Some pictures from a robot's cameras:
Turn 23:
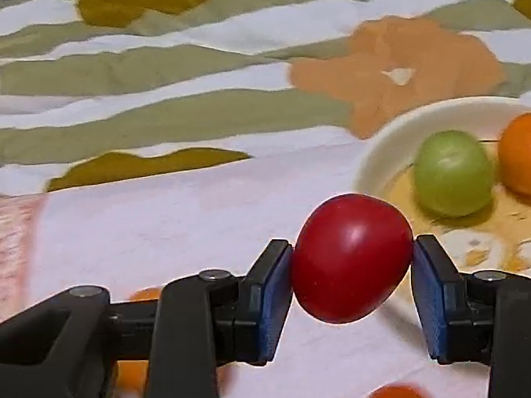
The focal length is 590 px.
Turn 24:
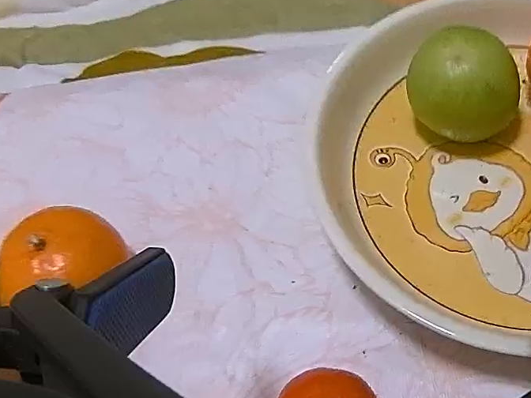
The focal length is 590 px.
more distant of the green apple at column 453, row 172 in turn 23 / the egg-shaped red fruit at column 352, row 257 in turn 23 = the green apple
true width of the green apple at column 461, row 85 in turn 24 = 0.052m
